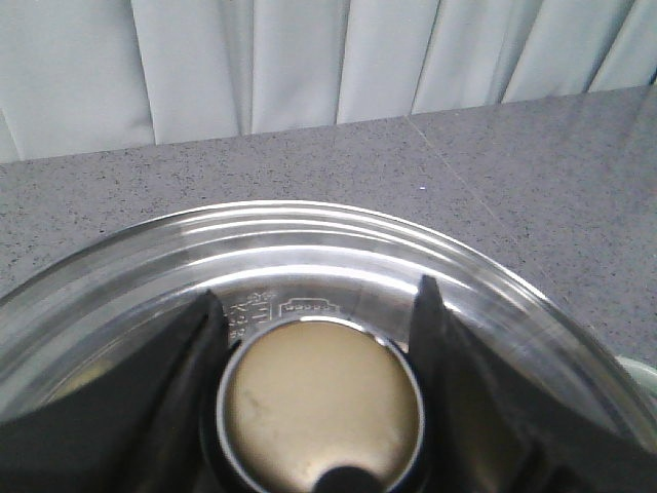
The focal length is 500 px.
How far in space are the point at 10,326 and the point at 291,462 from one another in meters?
0.119

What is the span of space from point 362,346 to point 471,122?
1.713ft

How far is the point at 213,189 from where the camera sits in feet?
1.466

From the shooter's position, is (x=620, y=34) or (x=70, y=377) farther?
(x=620, y=34)

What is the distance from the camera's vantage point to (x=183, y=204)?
1.406 feet

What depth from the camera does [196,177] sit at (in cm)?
45.7

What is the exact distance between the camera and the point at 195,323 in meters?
0.101

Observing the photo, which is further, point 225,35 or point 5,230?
point 225,35

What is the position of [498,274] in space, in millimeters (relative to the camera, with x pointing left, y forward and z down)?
(-66, 197, 20)

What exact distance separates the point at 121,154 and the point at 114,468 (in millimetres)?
449

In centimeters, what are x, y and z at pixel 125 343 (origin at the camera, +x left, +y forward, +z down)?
(7.2, 18.0, 4.3)

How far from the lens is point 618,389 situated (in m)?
0.173

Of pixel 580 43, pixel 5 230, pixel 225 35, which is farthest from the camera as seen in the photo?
pixel 580 43

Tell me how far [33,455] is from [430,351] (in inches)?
2.88

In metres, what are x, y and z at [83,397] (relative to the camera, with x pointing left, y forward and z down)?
(0.036, 0.074, 0.025)

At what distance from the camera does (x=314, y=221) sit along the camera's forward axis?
0.662 ft

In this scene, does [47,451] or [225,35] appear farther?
[225,35]

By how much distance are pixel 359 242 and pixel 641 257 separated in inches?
13.50

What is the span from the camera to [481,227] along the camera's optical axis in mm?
444

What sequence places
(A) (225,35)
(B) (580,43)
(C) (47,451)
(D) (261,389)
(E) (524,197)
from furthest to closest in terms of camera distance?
1. (B) (580,43)
2. (E) (524,197)
3. (A) (225,35)
4. (D) (261,389)
5. (C) (47,451)

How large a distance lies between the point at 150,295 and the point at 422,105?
0.461 m

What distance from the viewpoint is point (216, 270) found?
19.7 centimetres

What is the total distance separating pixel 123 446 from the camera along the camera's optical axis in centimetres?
6.6
